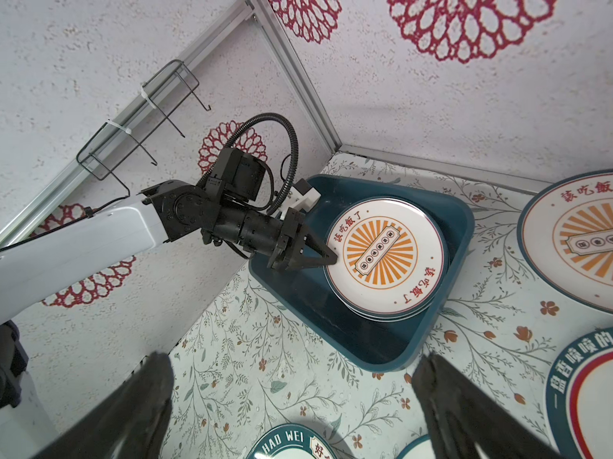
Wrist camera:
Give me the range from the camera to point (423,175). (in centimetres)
About 50.0 centimetres.
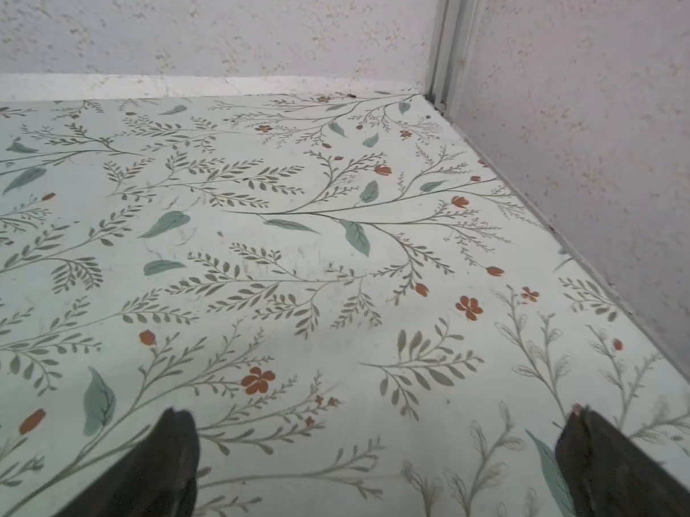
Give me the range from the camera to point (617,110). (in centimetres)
About 28.2 centimetres.
